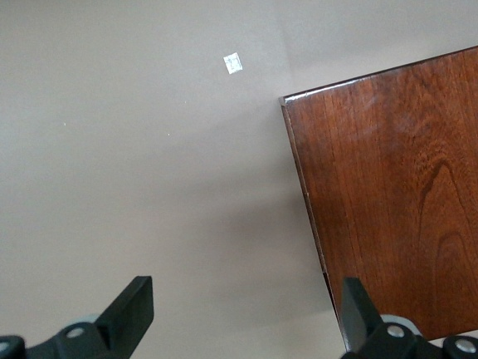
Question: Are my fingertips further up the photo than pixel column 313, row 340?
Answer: Yes.

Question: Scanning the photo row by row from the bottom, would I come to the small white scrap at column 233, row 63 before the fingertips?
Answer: No.

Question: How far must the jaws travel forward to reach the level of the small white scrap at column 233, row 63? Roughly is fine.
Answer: 38 cm.

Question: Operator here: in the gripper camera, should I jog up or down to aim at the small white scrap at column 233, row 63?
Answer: Up.

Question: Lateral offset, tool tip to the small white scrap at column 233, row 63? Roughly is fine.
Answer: 5 cm to the left.

